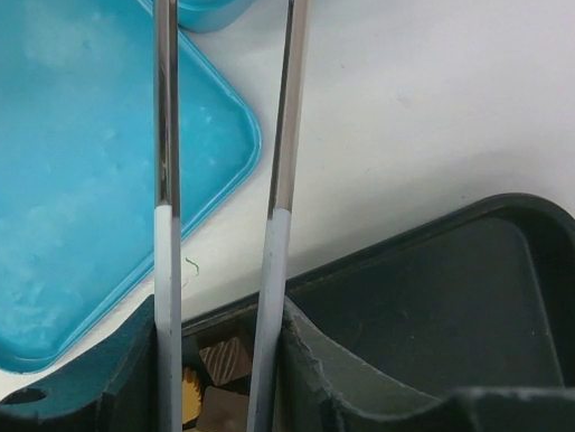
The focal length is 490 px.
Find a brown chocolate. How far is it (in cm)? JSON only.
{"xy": [227, 362], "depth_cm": 24.7}
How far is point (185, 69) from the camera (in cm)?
22.0
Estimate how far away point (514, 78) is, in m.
0.225
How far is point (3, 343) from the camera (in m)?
0.257
